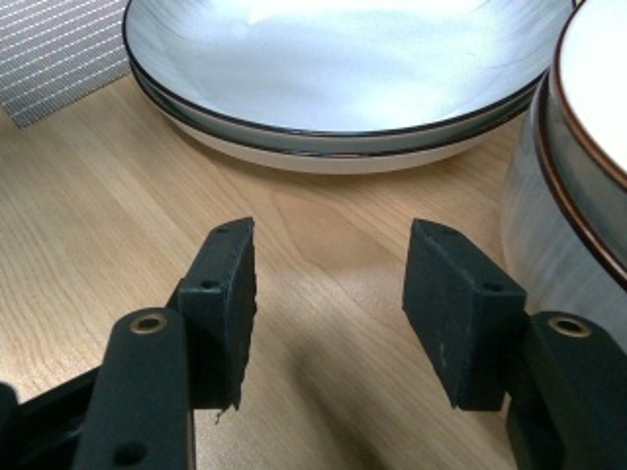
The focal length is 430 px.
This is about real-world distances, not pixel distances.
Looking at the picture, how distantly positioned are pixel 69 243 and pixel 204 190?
5.3 centimetres

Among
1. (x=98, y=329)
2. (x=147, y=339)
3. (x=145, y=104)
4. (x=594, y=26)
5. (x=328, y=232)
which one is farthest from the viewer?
(x=145, y=104)

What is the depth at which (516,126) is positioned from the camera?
0.182m

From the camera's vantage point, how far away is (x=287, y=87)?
0.610 feet

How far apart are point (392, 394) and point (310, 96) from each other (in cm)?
12.3

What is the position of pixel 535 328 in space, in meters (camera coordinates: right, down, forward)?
(0.033, 0.014, 0.065)

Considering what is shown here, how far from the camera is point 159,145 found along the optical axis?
181 mm

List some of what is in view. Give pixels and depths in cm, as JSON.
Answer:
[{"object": "striped placemat", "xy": [42, 59], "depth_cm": 22.3}]

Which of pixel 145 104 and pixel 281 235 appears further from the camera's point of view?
pixel 145 104

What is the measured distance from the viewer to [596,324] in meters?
0.067

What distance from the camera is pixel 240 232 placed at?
0.094 meters

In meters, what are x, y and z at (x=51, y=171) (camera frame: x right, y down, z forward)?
(-0.111, -0.027, 0.174)

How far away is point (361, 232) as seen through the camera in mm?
153

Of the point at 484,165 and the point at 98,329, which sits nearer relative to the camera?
the point at 98,329

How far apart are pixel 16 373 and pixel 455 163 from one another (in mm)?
170

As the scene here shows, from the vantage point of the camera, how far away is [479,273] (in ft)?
0.244

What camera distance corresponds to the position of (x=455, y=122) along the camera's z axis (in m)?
0.126
